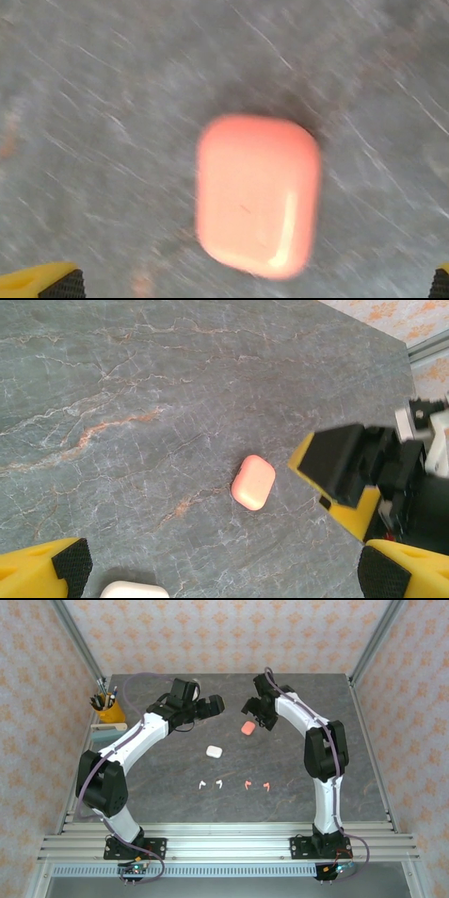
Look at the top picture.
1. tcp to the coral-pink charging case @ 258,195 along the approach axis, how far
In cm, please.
5.0 cm
